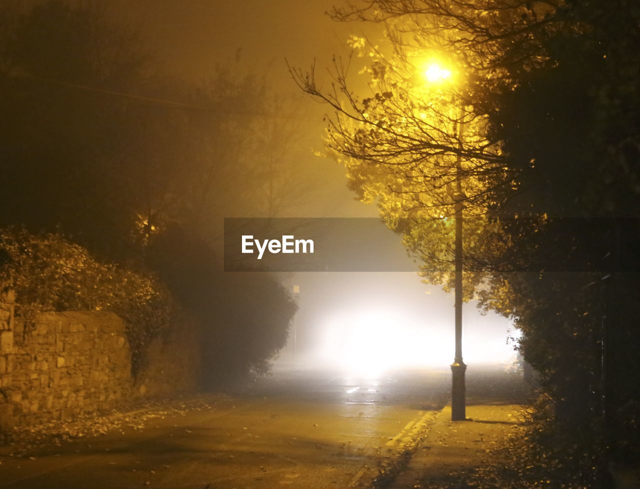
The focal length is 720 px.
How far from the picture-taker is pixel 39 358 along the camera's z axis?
13.9 m

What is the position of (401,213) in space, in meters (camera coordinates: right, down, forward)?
(1.99, -0.75, 17.58)

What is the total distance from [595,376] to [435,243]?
8.17 metres

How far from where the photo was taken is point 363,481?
372 inches

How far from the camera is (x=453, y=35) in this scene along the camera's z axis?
1019 cm

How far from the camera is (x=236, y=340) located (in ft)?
86.5

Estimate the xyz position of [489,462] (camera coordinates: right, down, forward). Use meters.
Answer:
(2.51, 3.23, 10.66)

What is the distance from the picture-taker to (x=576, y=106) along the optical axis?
7406 mm

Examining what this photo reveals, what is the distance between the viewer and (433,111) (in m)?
9.53

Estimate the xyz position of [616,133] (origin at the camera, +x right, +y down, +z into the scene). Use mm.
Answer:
(2571, -961, 6234)

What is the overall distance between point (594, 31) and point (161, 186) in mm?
18351

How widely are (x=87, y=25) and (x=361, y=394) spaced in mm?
13551

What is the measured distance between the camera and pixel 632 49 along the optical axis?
599cm

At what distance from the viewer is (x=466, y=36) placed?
10.2 metres

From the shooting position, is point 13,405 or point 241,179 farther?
point 241,179

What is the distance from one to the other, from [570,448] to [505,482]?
92 cm

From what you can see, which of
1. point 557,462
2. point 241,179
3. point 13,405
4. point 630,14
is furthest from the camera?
point 241,179

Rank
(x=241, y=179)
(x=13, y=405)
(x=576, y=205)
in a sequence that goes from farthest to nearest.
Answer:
(x=241, y=179)
(x=13, y=405)
(x=576, y=205)

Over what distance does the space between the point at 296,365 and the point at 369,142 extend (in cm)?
3222

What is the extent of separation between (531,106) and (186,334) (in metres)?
16.9

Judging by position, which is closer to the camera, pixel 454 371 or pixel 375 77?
pixel 375 77

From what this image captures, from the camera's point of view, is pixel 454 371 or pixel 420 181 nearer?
pixel 420 181

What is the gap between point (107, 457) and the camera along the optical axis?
35.3 feet
